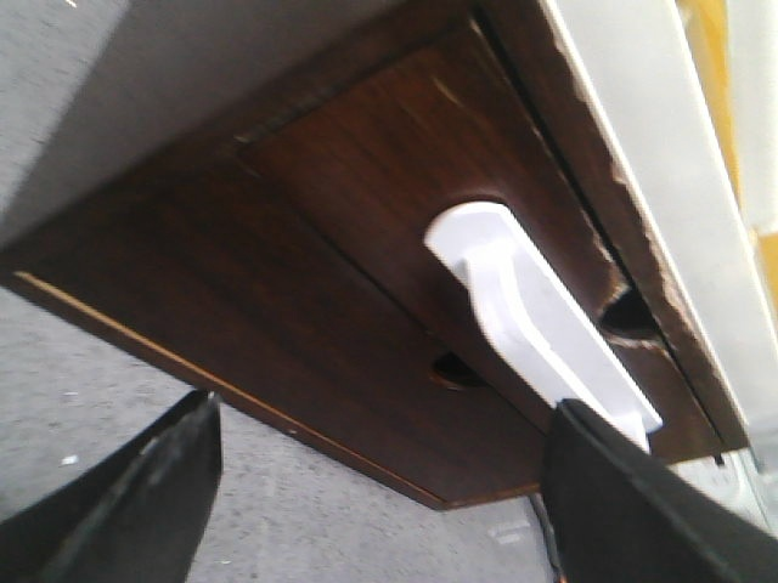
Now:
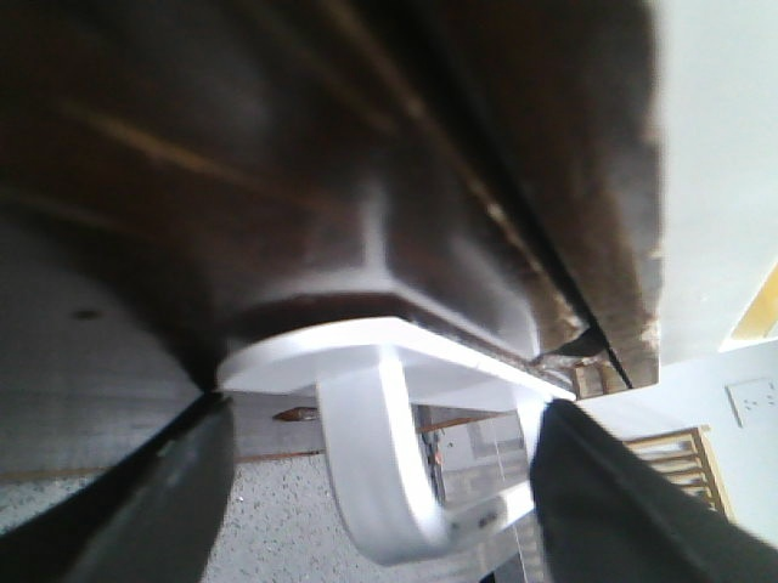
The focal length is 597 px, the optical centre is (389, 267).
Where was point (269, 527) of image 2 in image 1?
[409, 560]
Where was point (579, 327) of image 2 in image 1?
[619, 277]
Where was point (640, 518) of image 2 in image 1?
on the gripper
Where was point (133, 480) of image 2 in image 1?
on the gripper
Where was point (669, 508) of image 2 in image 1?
on the gripper
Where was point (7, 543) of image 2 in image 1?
on the gripper
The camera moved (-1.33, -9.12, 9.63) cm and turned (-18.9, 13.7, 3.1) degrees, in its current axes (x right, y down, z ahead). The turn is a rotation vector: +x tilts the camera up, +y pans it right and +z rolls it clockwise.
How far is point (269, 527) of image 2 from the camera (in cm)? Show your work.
In image 1: (409, 560)
Lens distortion: small
Without the rotation = (409, 560) rotated by (18.9, -13.7, -3.1) degrees = (278, 347)
Shift in y = 347 - 527 = -180 px
Pixels from centre = 347 - 267 = 80 px
Depth = (focal length * move down - pixels from centre * move ahead) / shift = (597 * (-9.12) - 80 * 9.63) / (-180) = (-5444.64 - 770.4) / (-180) = -6215.04 / (-180) = 34.5 cm
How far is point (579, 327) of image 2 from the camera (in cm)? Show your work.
In image 1: (619, 277)
Lens distortion: small
Without the rotation = (619, 277) rotated by (18.9, -13.7, -3.1) degrees = (468, 70)
Shift in y = 70 - 327 = -257 px
Pixels from centre = 70 - 267 = -197 px
Depth = (focal length * move down - pixels from centre * move ahead) / shift = (597 * (-9.12) - (-197) * 9.63) / (-257) = (-5444.64 - (-1897.11)) / (-257) = -3547.53 / (-257) = 13.8 cm
